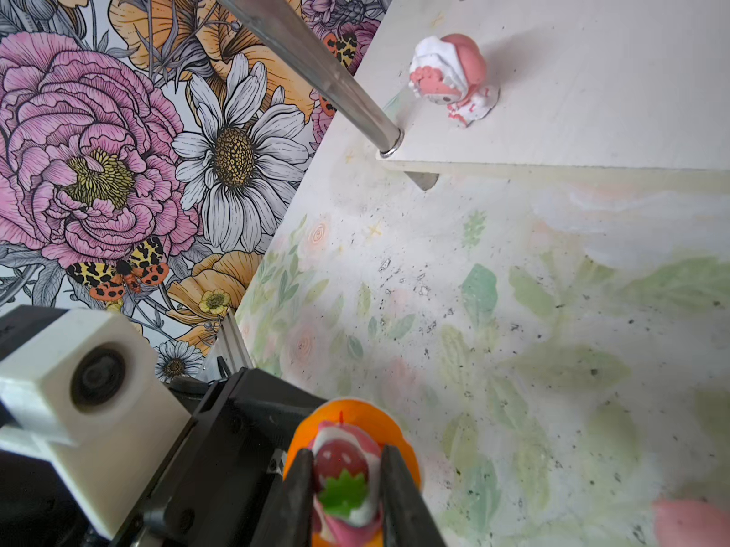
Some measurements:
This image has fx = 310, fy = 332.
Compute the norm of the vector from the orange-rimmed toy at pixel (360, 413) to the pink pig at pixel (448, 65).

roughly 8.0 inches

